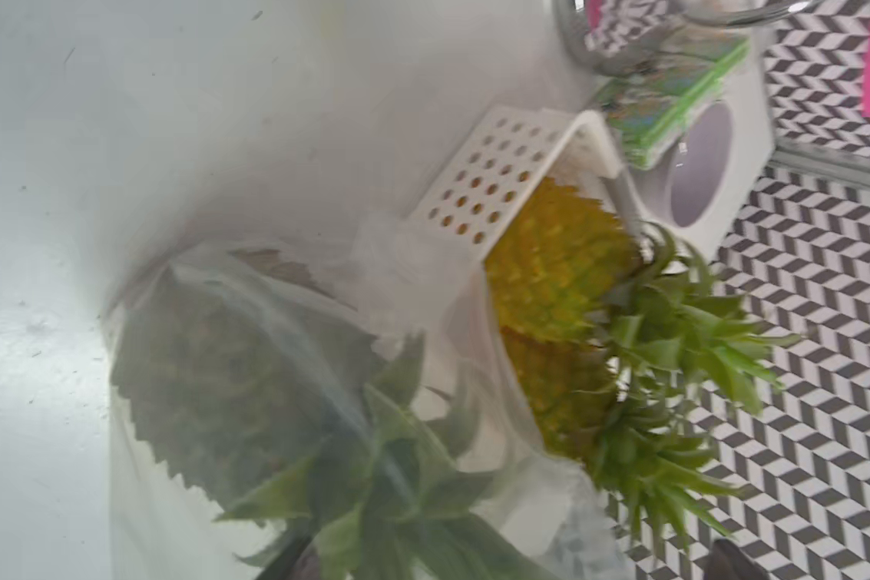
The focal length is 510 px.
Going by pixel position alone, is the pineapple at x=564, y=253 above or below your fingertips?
Above.
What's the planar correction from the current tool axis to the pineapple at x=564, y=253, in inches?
2.1in right and 2.0in down.
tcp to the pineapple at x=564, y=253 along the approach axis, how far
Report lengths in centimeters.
Around 21.1cm.
